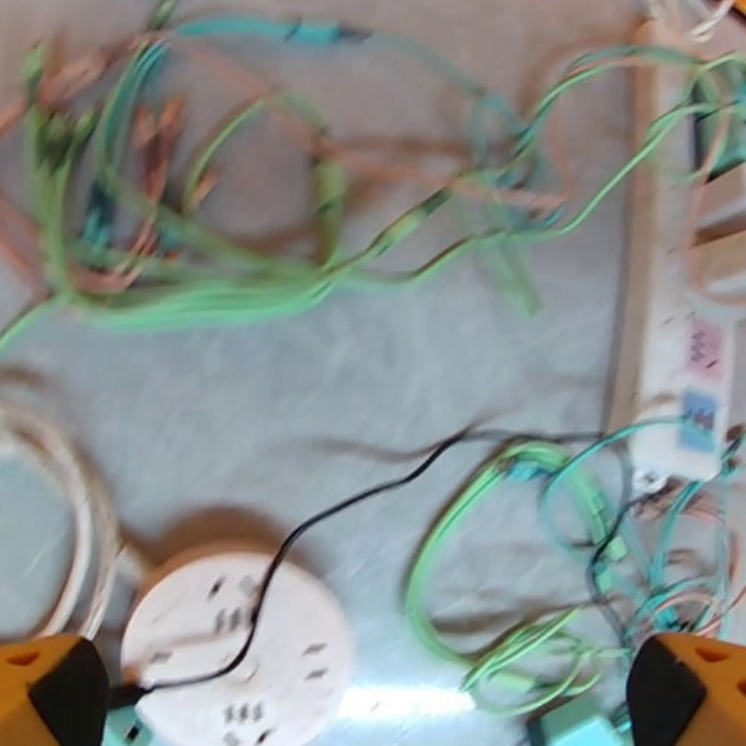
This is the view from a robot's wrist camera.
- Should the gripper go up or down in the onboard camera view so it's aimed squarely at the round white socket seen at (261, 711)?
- Down.
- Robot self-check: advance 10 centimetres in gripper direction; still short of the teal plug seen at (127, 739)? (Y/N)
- N.
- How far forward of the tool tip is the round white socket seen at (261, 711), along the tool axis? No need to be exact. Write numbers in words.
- Eight centimetres.
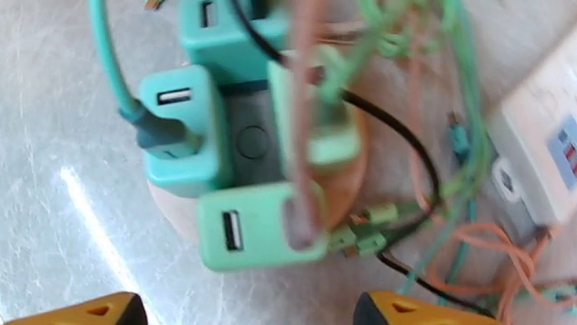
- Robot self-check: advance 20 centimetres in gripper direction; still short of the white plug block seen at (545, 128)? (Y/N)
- N.
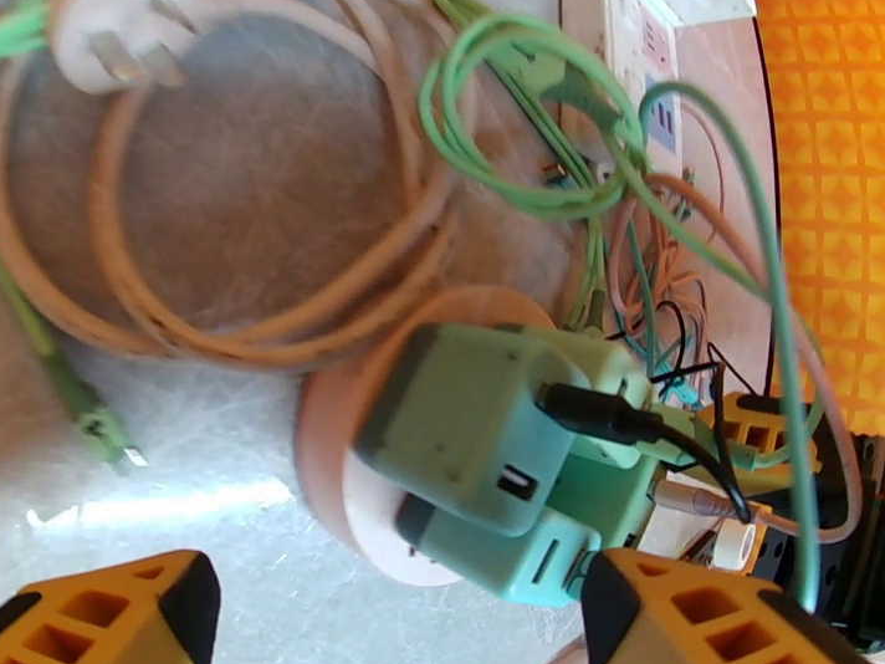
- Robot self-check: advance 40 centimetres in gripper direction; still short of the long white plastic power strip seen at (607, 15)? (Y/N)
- N.
